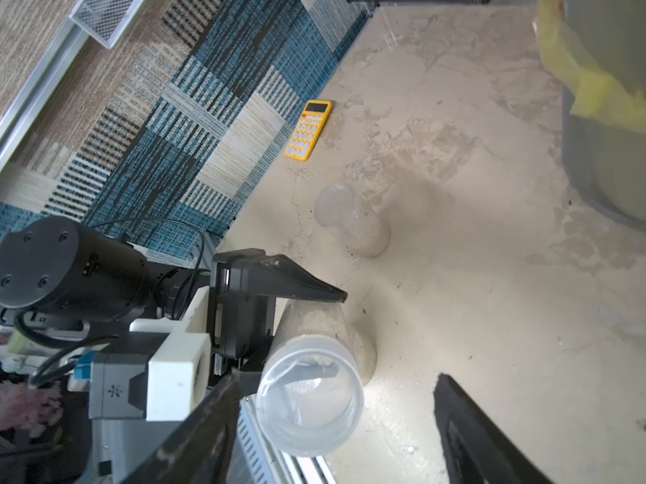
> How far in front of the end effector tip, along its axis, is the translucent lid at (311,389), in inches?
1.2 inches.
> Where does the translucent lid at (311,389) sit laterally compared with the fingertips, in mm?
Left 14 millimetres.
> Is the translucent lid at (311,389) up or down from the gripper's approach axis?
Down.
